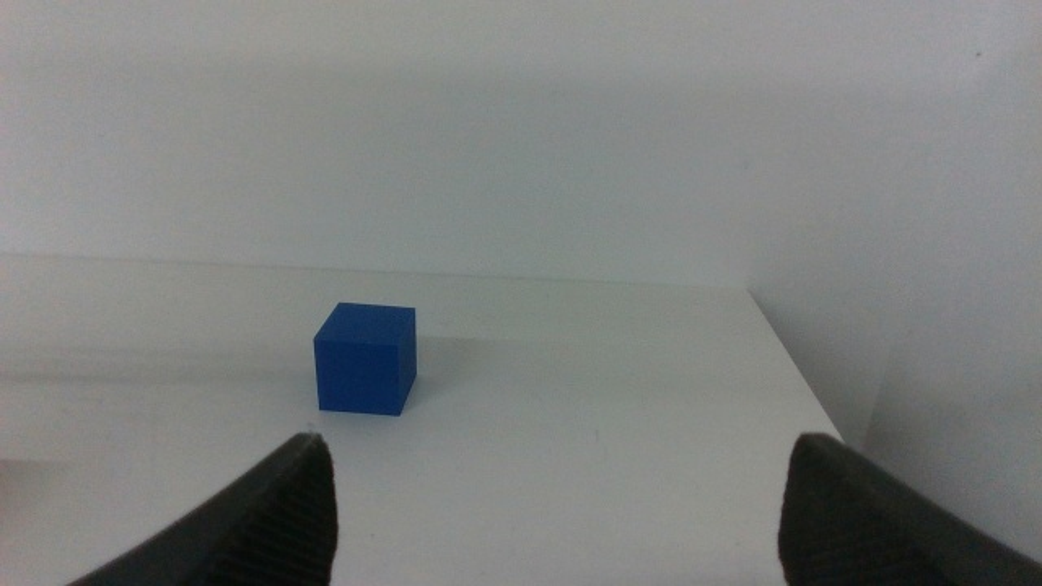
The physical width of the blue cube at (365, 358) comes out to 6 cm.
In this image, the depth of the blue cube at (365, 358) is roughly 43 cm.
